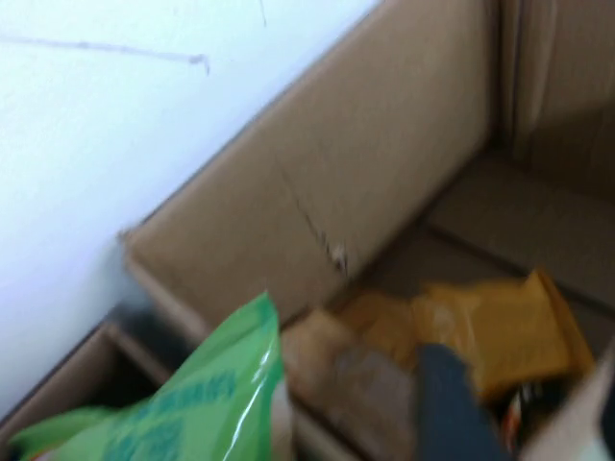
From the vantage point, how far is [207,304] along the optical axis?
0.978ft

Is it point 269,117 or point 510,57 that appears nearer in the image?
point 269,117

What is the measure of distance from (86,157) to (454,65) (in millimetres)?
231

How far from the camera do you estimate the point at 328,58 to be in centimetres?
28.9

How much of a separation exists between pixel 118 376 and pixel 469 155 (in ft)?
0.98

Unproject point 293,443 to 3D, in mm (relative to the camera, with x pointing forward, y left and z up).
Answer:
(198, 4, -70)

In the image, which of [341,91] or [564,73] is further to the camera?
[564,73]

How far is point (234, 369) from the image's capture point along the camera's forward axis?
187 millimetres

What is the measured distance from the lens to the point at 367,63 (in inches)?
11.77

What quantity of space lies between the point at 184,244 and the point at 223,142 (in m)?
0.05

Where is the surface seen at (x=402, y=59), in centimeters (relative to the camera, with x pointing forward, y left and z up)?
(31.7, -5.3, 9.8)

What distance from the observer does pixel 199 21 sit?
9.42 inches

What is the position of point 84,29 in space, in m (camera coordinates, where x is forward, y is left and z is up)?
(0.205, 0.077, 0.074)

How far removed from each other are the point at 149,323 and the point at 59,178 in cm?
10.4

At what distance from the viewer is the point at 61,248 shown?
0.797 ft

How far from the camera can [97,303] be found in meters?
0.27

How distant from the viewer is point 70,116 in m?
0.22

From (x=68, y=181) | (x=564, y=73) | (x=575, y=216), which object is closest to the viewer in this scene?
(x=68, y=181)

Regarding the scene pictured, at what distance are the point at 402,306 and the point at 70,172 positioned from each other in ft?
0.77

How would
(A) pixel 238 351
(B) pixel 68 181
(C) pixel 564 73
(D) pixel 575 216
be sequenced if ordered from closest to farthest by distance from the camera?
(A) pixel 238 351 → (B) pixel 68 181 → (C) pixel 564 73 → (D) pixel 575 216

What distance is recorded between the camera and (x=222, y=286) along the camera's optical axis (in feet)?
0.99

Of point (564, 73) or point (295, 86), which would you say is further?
point (564, 73)

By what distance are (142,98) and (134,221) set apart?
0.186 ft
